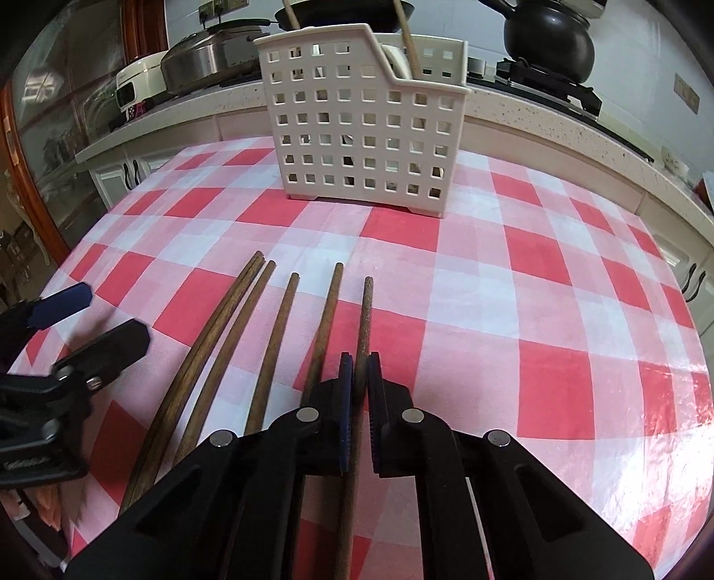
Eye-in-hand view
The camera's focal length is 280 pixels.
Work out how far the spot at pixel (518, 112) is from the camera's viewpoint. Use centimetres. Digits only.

23.2

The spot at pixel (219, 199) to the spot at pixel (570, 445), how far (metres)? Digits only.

0.343

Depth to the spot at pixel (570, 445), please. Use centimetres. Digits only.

9.5

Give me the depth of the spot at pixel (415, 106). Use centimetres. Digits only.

14.4

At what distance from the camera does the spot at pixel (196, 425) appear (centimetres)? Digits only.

10.8

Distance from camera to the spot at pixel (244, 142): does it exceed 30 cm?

yes

